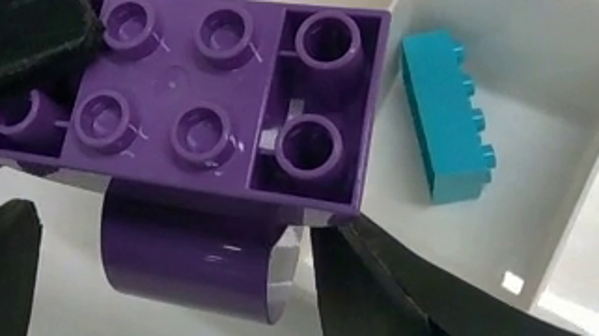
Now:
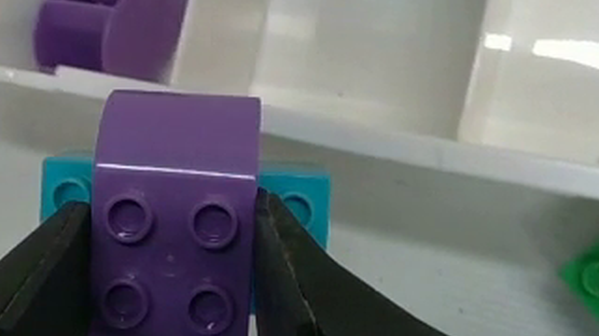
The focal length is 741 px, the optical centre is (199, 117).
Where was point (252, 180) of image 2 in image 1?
moved
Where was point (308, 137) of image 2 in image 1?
hidden
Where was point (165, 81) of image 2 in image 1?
hidden
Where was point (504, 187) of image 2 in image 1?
out of view
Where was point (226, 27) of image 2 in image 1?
hidden
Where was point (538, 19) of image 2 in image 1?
[567, 280]
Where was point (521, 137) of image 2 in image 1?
out of view
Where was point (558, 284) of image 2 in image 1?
out of view
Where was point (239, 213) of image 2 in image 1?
moved
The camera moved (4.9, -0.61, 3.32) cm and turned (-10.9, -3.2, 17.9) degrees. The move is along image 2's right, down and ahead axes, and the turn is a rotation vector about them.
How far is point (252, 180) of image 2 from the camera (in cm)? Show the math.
Same point in image 1: it moved, so can't triangulate
Depth ≈ 13.7 cm
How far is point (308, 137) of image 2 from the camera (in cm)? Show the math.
Same point in image 1: hidden, so can't triangulate
Depth ≈ 17.5 cm
